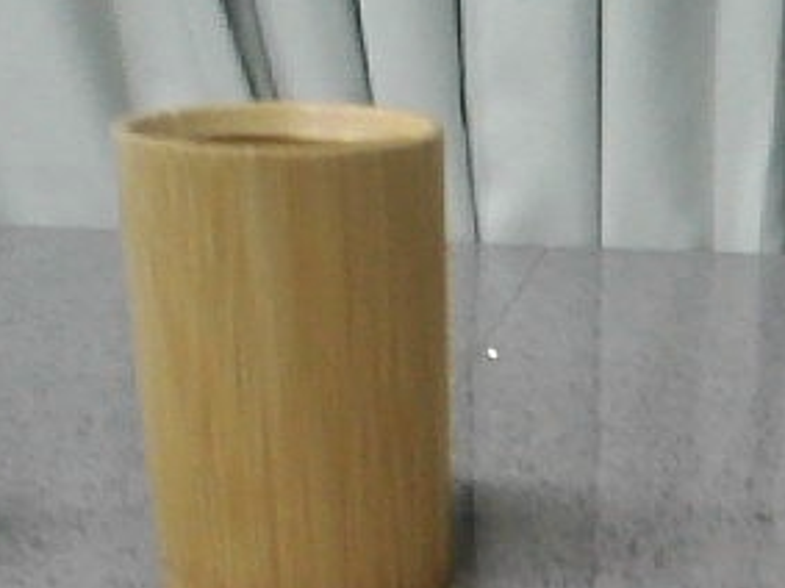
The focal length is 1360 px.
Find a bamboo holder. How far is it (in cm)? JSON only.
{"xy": [284, 220], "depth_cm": 31.5}
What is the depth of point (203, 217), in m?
0.315
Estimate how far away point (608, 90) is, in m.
0.742
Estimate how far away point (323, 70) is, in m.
0.750
